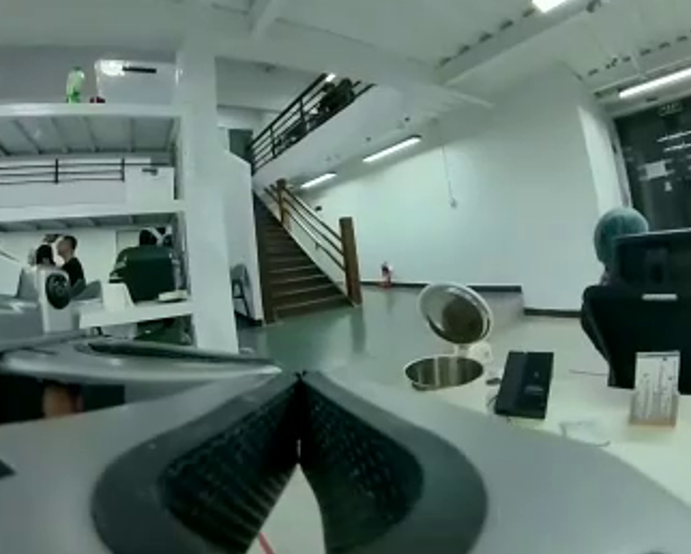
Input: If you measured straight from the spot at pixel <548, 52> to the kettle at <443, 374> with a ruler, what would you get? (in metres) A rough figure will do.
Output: It comes to 3.80 m.
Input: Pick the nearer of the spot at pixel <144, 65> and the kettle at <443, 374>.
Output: The kettle at <443, 374> is closer to the camera.
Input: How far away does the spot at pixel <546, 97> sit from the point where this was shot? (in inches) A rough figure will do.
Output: Roughly 125 in.
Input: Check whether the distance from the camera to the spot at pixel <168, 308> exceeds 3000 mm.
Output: nope
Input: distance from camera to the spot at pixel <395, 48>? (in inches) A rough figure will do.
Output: It's roughly 98 in from the lens.
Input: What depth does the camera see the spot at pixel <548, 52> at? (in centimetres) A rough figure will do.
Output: Maybe 266 cm.
